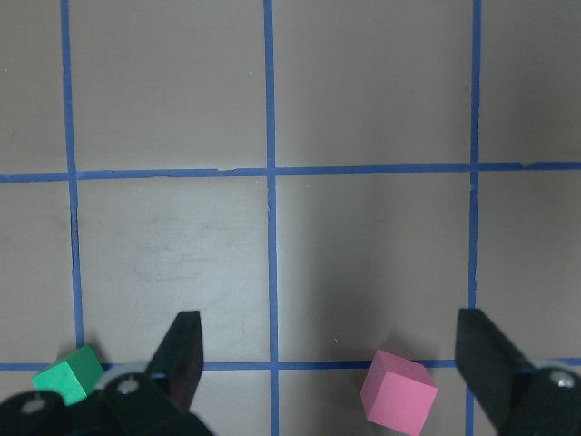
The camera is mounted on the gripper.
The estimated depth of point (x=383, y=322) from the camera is 20.4 in.
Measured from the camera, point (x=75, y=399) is 18.7 in away.
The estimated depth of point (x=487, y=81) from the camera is 19.4 in.
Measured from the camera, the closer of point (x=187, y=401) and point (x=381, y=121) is point (x=187, y=401).
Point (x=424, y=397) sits 18.1 in from the camera.
